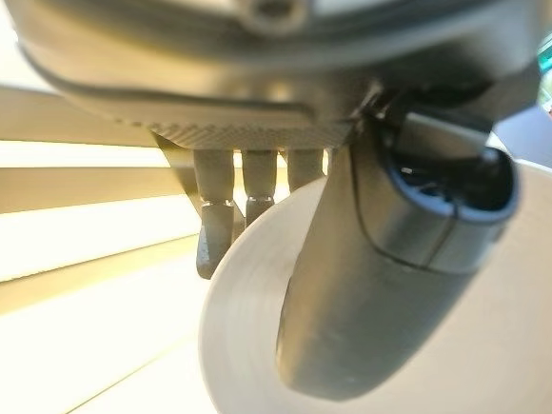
Question: From the spot at <282, 388>, how far is the spot at <164, 26>?
1) 16 centimetres
2) 8 centimetres
Answer: 1)

Question: Of the spot at <360, 313> and the spot at <282, 388>, which lies nearer to the camera?
1) the spot at <360, 313>
2) the spot at <282, 388>
Answer: 1)

Question: Tell me how much more distant the spot at <364, 381> is than the spot at <366, 115>. (in cm) Round it.
Answer: 3 centimetres

Question: Estimate the distance from the camera to the spot at <373, 402>.
1) 15 centimetres
2) 8 centimetres
Answer: 1)

